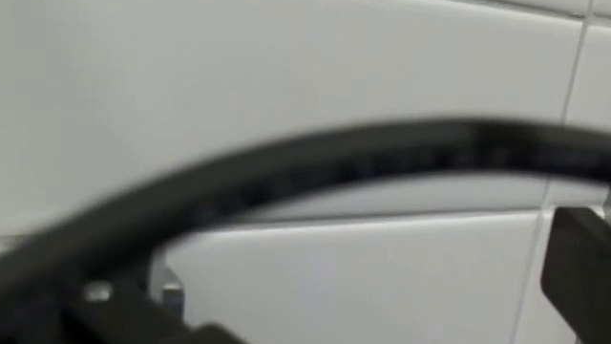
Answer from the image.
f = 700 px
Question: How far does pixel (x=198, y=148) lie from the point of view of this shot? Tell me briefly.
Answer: The estimated depth of pixel (x=198, y=148) from the camera is 185 mm.

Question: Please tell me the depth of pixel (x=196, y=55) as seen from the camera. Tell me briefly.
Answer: Along the camera's viewing axis, pixel (x=196, y=55) is 175 mm out.

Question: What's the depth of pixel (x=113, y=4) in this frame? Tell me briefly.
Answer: Pixel (x=113, y=4) appears at a camera distance of 159 mm.

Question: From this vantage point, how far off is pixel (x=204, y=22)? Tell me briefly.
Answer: The range from the camera to pixel (x=204, y=22) is 174 mm.

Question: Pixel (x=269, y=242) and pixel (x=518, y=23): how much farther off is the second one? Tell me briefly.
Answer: The difference in camera distance, pixel (x=518, y=23) minus pixel (x=269, y=242), is 32 mm.

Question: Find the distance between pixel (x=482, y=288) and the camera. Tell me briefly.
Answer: The depth of pixel (x=482, y=288) is 269 mm.

